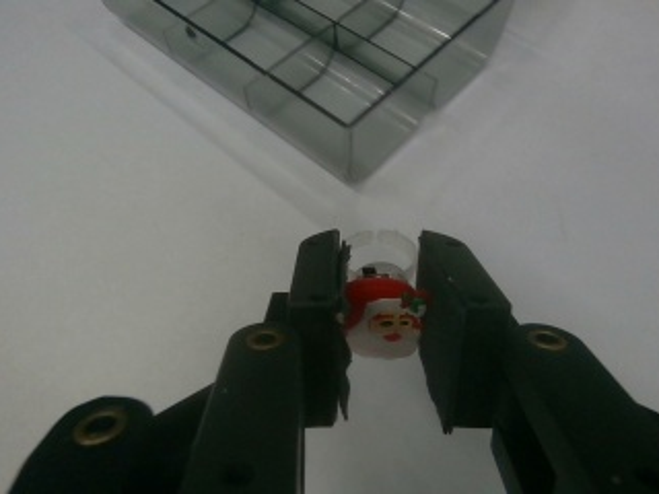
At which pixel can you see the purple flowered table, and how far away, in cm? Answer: can't see any purple flowered table
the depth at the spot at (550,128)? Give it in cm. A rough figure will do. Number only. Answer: 22
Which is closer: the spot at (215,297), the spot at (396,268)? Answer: spot at (396,268)
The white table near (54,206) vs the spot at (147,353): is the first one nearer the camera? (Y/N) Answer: N
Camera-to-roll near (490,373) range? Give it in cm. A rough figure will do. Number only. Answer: not in frame
